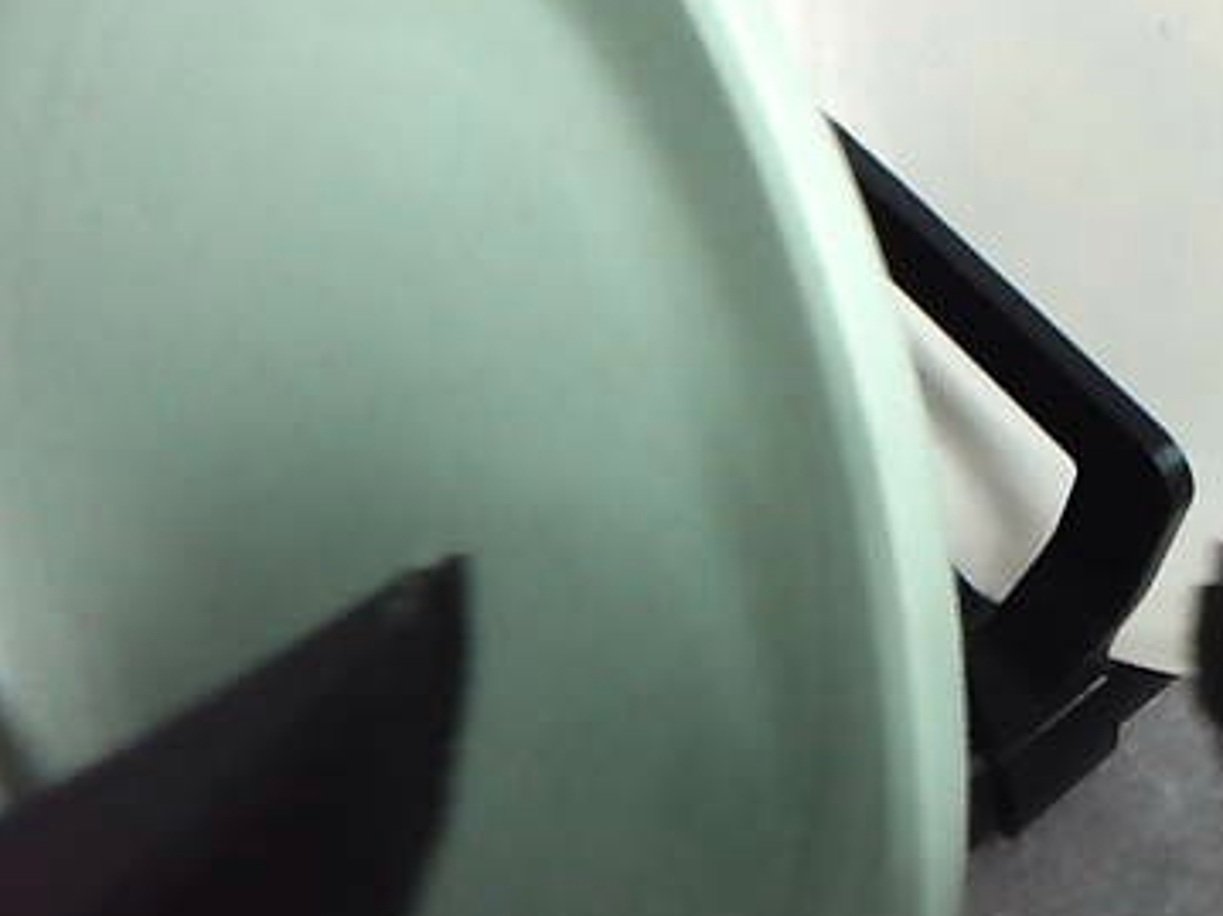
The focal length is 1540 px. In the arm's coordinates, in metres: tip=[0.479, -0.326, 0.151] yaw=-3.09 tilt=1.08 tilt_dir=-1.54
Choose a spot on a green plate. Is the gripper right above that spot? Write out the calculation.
Green plate: pixel (338, 199)
Going straight down, the gripper lands at: (834, 600)
Offset right in the image ≈ -0.056 m
Offset up in the image ≈ 0.056 m
Image right, in the arm's axes = (cos(yaw), sin(yaw)) = (cos(-3.09), sin(-3.09)) = (-0.999, -0.052)
Image up, in the arm's axes = (-sin(yaw), cos(yaw)) = (0.052, -0.999)
Move = offset right × image right + offset up × image up = -0.056 × (-0.999, -0.052) + 0.056 × (0.052, -0.999) = (0.059, -0.053) m
New position = tip + move = (0.479, -0.326) + (0.059, -0.053) = (0.538, -0.379) m
Distance to move = √(0.059² + (-0.053)²) = 0.079 m
Lined up (within 0.02 m)? 0.079 ≥ 0.02, so no
